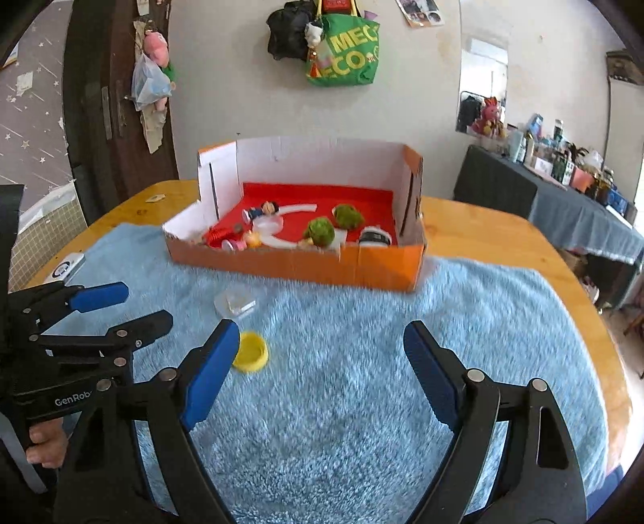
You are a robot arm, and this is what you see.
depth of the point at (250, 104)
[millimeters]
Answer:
1090 mm
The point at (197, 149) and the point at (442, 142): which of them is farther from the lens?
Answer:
The point at (197, 149)
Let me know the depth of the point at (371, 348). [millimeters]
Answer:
170 mm
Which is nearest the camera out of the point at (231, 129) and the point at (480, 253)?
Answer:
The point at (480, 253)
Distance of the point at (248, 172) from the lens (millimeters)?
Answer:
375 mm
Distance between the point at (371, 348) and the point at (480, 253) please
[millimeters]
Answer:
220 mm
